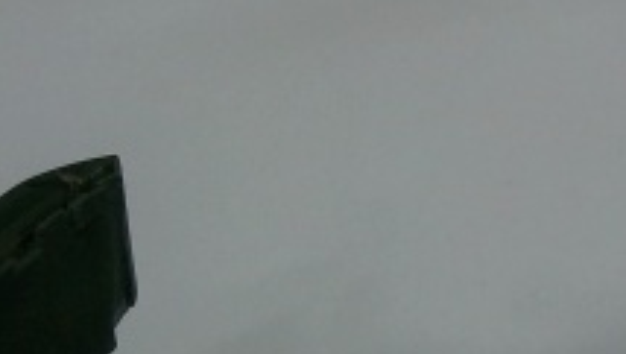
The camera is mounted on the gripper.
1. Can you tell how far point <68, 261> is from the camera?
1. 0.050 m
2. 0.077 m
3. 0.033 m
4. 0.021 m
2
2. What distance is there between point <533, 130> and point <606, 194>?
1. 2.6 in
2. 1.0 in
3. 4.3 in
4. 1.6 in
4
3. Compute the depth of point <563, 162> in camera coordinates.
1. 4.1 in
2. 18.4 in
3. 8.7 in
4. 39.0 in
3
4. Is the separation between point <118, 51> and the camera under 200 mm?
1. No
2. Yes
1
